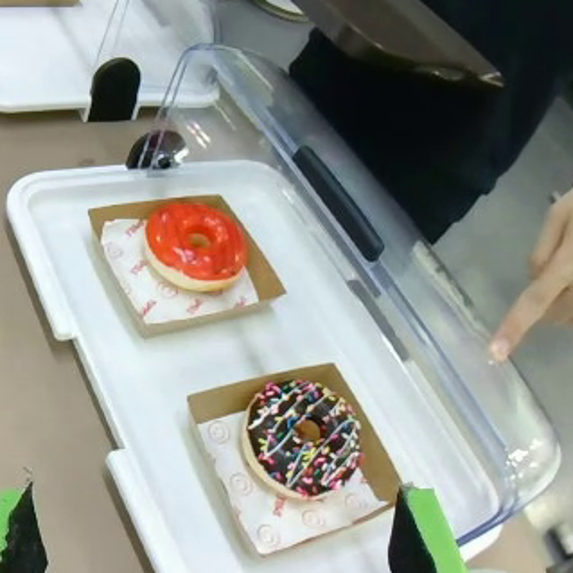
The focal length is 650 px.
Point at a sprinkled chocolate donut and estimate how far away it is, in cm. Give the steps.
Location: (302, 430)
Edges: (302, 381), (302, 498)
Apparent size = 498 − 381 = 117 px
Actual size ≈ 9.0 cm
Depth = focal length × actual size / apparent size = 650 × 9.0 / 117 = 50.0 cm
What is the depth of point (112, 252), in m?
0.552
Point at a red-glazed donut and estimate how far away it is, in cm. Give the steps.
Location: (194, 245)
Edges: (146, 246), (246, 246)
Apparent size = 246 − 146 = 100 px
Actual size ≈ 9.1 cm
Depth = focal length × actual size / apparent size = 650 × 9.1 / 100 = 59.1 cm
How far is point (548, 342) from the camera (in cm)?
228.1
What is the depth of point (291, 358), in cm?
55.8
